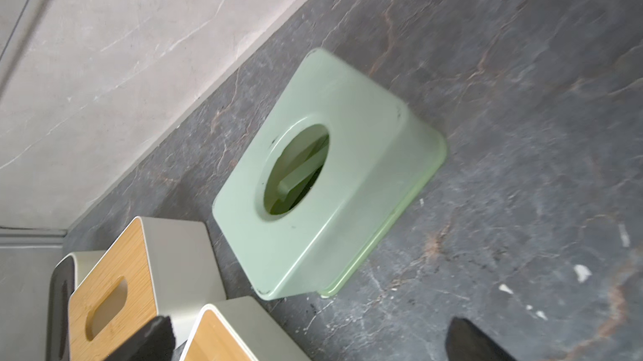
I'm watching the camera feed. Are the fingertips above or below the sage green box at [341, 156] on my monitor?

Below.

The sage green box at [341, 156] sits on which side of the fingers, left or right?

right

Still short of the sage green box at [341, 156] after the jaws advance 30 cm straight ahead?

Nope.

